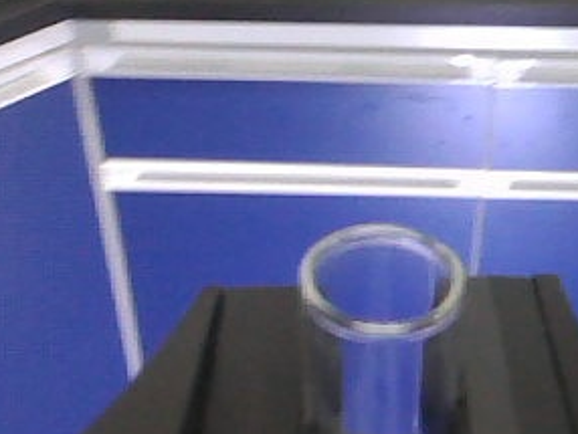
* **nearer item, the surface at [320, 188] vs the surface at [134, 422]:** surface at [134, 422]
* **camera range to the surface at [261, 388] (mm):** 98
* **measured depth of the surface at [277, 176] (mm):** 1012
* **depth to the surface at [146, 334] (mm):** 1181
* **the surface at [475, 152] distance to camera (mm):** 971
